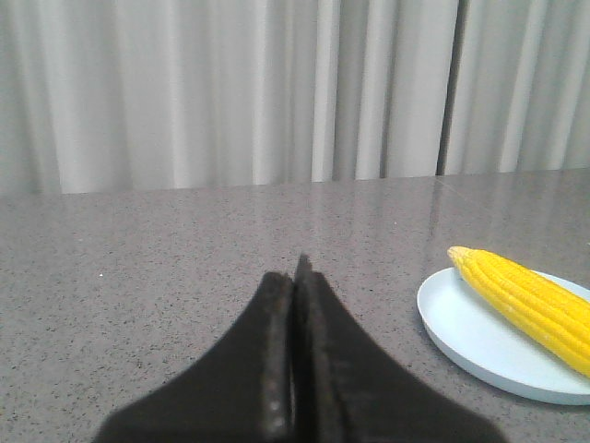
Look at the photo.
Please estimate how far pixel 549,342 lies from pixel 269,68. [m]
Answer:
Close to 0.545 meters.
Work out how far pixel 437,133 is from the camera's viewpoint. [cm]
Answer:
About 83.2 centimeters.
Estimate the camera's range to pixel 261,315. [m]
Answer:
Depth: 0.094 meters.
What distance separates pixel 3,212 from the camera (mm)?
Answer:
The camera is 651 millimeters from pixel 3,212.
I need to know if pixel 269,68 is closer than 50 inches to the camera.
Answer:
Yep.
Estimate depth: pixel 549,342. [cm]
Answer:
That's 36.0 centimeters.
